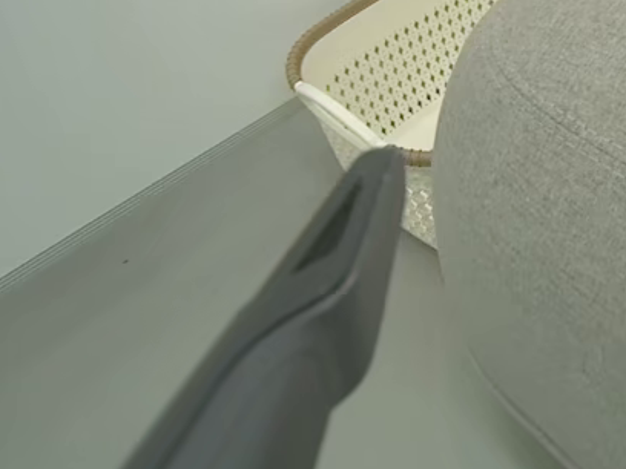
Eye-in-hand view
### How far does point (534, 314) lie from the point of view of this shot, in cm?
30.2

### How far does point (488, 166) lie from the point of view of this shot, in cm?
30.2

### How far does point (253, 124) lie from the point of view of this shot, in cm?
74.6

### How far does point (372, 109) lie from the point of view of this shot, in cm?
75.9

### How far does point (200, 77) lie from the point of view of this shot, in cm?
67.8

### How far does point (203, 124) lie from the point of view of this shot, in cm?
70.6

